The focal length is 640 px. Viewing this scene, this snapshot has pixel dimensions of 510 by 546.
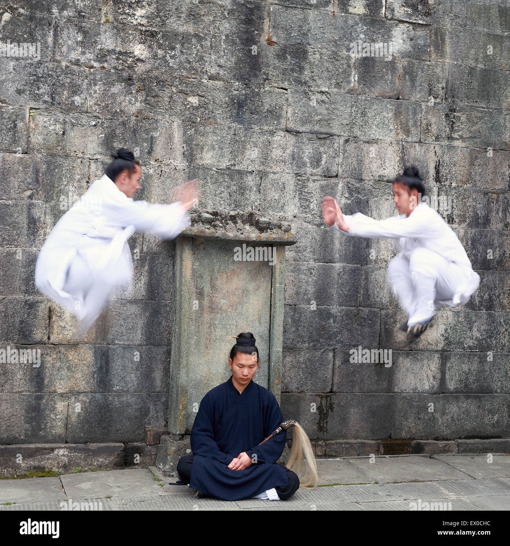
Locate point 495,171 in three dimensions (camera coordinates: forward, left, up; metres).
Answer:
(7.44, -2.78, 1.18)

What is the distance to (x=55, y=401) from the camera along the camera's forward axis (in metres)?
6.38

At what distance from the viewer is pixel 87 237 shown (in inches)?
247

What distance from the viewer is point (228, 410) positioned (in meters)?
5.84

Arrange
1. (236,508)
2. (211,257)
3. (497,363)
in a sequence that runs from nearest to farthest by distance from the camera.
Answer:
(236,508)
(211,257)
(497,363)

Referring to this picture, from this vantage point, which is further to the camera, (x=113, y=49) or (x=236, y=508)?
(x=113, y=49)

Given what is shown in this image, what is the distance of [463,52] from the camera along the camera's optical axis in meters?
7.32

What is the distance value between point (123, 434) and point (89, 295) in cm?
146

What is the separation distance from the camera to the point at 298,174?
22.9 ft

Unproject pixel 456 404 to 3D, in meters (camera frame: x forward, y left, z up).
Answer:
(7.39, -2.31, -1.51)

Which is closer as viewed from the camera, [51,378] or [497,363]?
[51,378]

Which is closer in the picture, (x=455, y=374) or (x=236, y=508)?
(x=236, y=508)

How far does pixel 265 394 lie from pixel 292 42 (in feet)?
12.3

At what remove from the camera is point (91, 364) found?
6.48 meters

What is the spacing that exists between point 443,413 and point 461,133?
3.20 m

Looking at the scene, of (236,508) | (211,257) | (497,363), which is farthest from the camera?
(497,363)

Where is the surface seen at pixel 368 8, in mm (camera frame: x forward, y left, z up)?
(7121, -1262, 2927)

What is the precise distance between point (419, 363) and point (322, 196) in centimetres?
220

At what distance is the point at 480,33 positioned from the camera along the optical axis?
7.35 meters

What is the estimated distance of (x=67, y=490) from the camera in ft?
19.0

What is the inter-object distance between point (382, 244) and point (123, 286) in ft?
9.42

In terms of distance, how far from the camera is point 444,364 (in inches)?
290

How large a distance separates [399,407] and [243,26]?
14.7 feet
